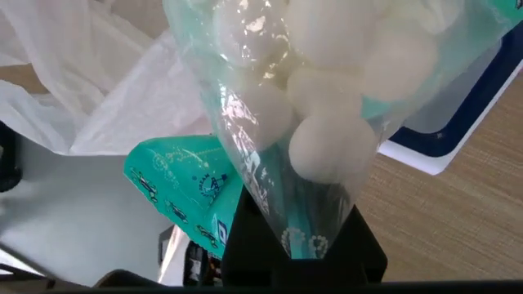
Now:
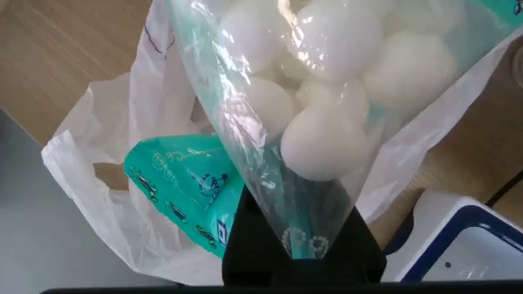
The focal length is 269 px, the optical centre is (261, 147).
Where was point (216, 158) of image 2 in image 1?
moved
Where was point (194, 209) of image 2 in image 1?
moved
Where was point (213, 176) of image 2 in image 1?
moved
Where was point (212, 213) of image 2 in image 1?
moved
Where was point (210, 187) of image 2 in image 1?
moved
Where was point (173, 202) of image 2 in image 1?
on the gripper
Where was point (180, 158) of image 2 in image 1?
moved
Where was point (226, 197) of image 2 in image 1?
moved
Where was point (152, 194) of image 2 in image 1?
on the gripper
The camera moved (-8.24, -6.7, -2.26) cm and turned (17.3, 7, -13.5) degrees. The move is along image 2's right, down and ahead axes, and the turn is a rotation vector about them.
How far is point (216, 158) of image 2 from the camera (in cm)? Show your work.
In image 1: it moved, so can't triangulate
Estimated depth ≈ 11.1 cm
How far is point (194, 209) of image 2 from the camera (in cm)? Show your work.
In image 1: it moved, so can't triangulate
Estimated depth ≈ 11.4 cm
